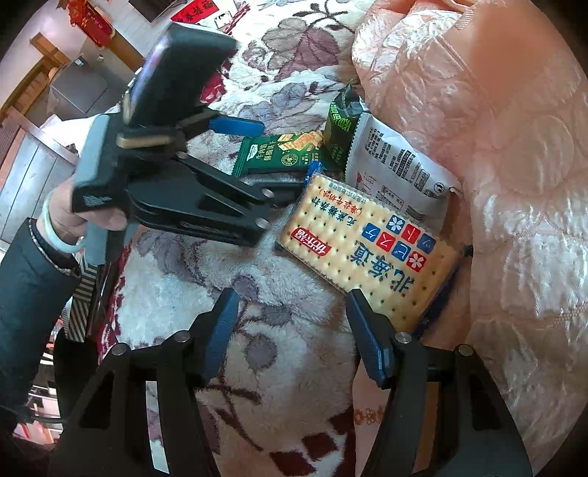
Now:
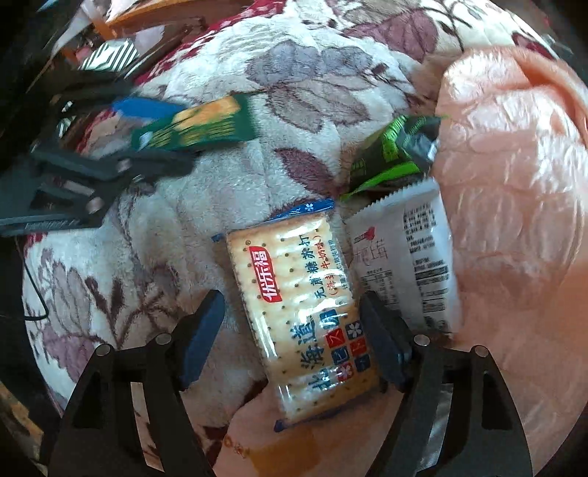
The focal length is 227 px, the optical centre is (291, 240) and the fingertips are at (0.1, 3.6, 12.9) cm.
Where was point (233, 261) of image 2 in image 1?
[289, 250]
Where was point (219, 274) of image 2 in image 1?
[284, 260]
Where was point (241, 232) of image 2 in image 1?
[283, 230]
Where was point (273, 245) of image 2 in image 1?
[303, 220]
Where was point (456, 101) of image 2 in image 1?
[367, 68]
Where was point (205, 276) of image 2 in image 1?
[274, 266]
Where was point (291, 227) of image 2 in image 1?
[305, 201]
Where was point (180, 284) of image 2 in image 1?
[257, 281]
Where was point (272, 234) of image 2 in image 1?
[298, 215]
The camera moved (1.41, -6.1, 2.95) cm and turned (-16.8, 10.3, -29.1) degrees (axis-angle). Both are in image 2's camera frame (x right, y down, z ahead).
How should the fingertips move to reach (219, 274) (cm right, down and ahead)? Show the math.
Same point in image 1: (284, 260)
Lens distortion: small
Corrected for the turn = (284, 260) rotated by (16.8, -10.3, 29.1) degrees = (251, 178)
Parallax in y = 178 - 274 = -96 px
Pixels from centre = 178 - 240 = -62 px
Depth = (focal length * move down - pixels from centre * move ahead) / parallax = (227 * (-6.1) - (-62) * 2.95) / (-96) = (-1384.7 - (-182.9)) / (-96) = -1201.8 / (-96) = 12.5 cm
Right of the camera ≈ -4.1 cm
Down from the camera ≈ 2.0 cm
From the fingertips = (right, down, depth) - fingertips = (-4.1, 2.0, 12.5) - (0.1, 3.6, 12.9) = (-4.2, -1.6, -0.4) cm
Would closing now pinch that exact spot? maybe
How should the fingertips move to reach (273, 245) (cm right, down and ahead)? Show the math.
Same point in image 1: (303, 220)
Lens distortion: small
Corrected for the turn = (303, 220) rotated by (16.8, -10.3, 29.1) degrees = (289, 150)
Parallax in y = 150 - 245 = -95 px
Pixels from centre = 150 - 240 = -90 px
Depth = (focal length * move down - pixels from centre * move ahead) / parallax = (227 * (-6.1) - (-90) * 2.95) / (-95) = (-1384.7 - (-265.5)) / (-95) = -1119.2 / (-95) = 11.8 cm
Right of the camera = (x - centre x) * depth / focal length = (273 - 291) * 11.8 / 227 = -0.9 cm
Down from the camera = (y - centre y) * depth / focal length = (245 - 240) * 11.8 / 227 = 0.3 cm
From the fingertips = (right, down, depth) - fingertips = (-0.9, 0.3, 11.8) - (0.1, 3.6, 12.9) = (-1.0, -3.3, -1.1) cm
Would closing now pinch that exact spot? no
